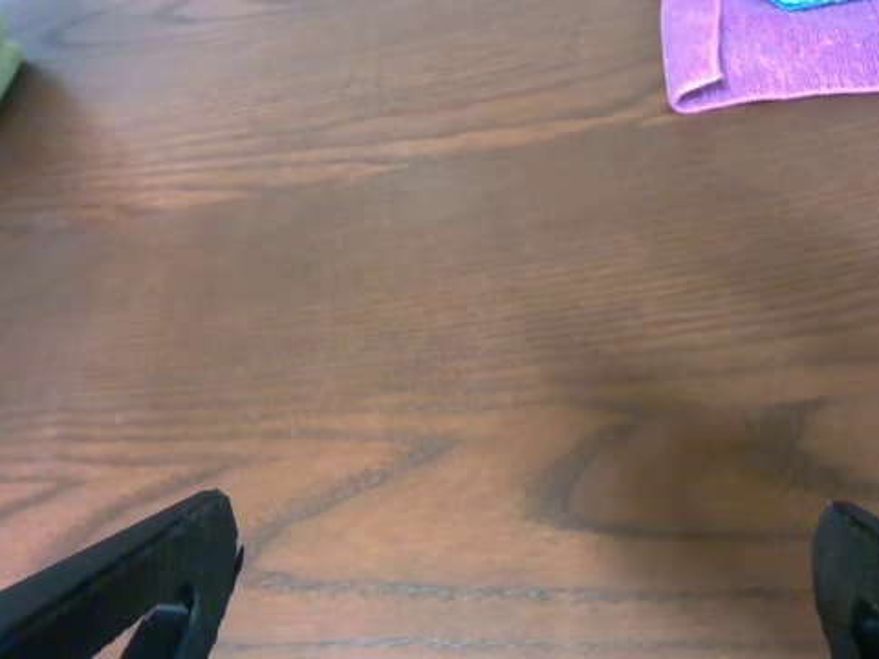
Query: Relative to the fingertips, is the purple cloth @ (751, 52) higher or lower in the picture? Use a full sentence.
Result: The purple cloth @ (751, 52) is higher in the picture.
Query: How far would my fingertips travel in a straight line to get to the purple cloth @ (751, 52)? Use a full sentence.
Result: The distance from the fingertips to the purple cloth @ (751, 52) is 35.0 cm.
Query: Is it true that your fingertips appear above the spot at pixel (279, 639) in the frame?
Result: Yes.
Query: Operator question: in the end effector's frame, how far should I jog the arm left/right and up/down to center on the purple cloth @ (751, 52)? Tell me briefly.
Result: Go 13.5 cm right and 7.4 cm up.
